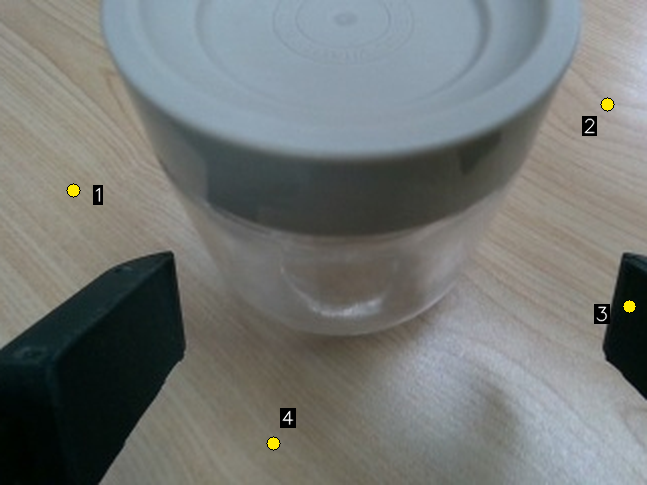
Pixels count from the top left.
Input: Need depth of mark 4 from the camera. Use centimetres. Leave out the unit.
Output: 12.0
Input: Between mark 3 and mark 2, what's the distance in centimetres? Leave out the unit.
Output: 13.7
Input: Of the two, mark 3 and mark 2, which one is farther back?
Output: mark 2
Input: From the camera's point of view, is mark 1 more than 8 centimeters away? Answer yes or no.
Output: yes
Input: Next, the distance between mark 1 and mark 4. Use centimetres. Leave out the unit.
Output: 11.4
